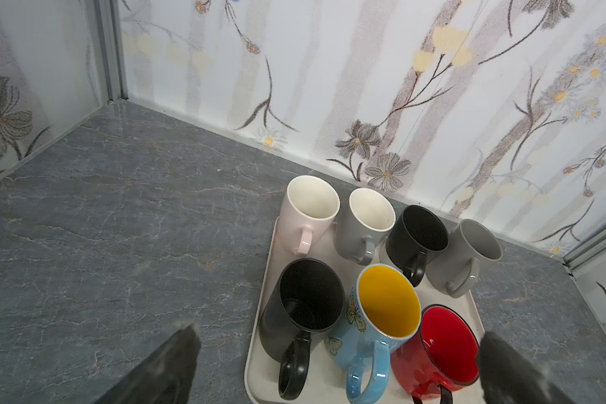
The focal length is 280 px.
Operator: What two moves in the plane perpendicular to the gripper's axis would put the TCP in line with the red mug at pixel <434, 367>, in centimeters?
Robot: 11.2 cm to the right, 22.6 cm down
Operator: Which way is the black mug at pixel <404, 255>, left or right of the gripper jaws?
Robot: Right
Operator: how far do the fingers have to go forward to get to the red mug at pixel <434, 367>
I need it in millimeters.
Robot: 132 mm
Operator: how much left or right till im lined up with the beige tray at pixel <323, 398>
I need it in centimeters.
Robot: 1.3 cm to the left
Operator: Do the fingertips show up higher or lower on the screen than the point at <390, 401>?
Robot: Higher
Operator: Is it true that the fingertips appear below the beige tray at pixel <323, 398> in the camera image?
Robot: No
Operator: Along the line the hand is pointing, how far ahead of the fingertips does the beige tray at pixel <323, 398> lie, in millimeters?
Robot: 123 mm
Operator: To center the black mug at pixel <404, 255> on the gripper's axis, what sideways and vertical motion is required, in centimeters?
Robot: 11.0 cm to the right, 20.7 cm down
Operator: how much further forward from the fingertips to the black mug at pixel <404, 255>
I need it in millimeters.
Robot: 285 mm
